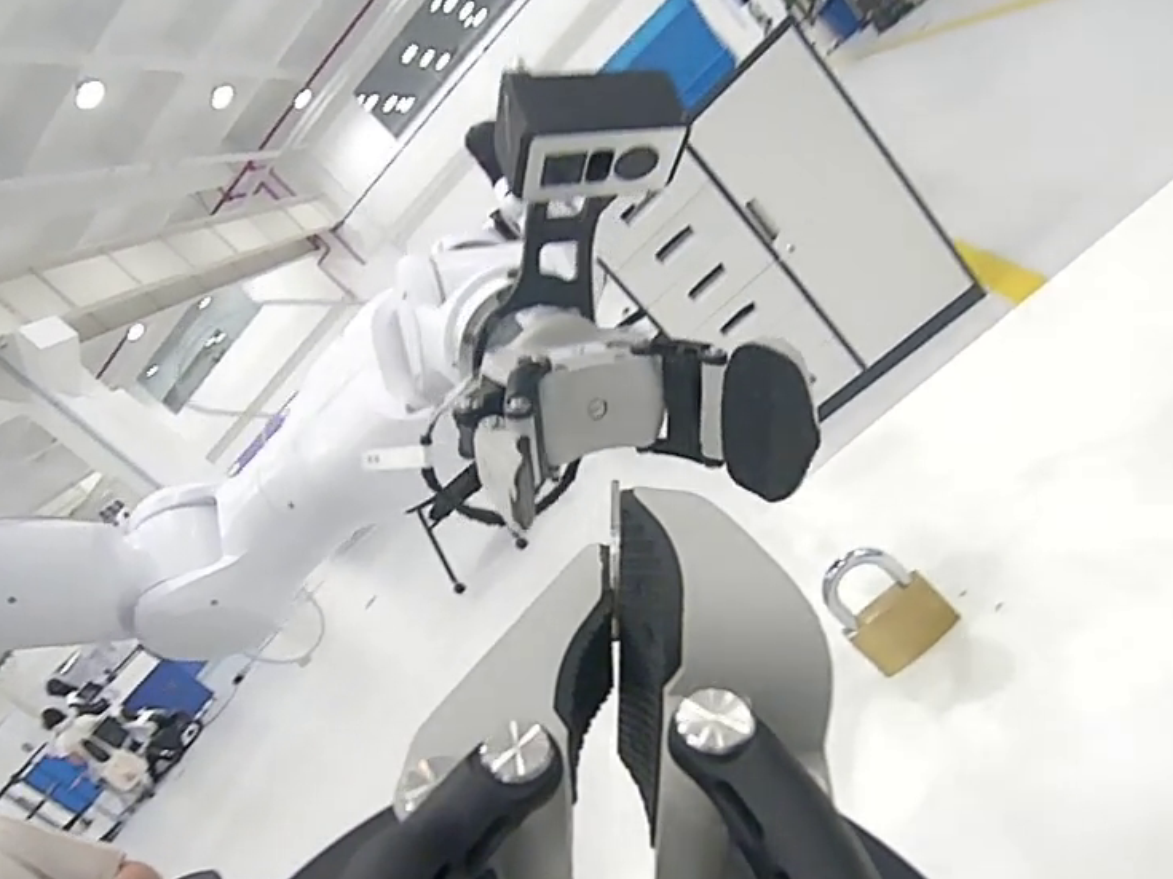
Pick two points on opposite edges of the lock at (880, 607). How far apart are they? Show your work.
Actual size ≈ 4.5 cm
Edges: (848, 640), (917, 571)
Apparent size = √((917 − 848)² + (640 − 571)²) = 98 px
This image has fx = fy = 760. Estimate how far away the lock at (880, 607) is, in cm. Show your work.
Depth = focal length × actual size ÷ apparent size = 760 × 4.5 ÷ 98 = 34.9 cm
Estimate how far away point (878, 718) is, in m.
0.351
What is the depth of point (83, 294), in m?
4.888
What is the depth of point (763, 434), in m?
0.284
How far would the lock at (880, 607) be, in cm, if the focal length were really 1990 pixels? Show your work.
Depth = focal length × actual size ÷ apparent size = 1990 × 4.5 ÷ 98 = 91.4 cm
